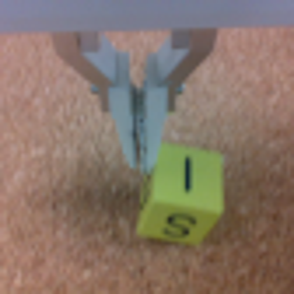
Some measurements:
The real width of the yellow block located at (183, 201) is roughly 0.035 meters.
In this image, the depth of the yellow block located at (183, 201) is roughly 0.167 meters.
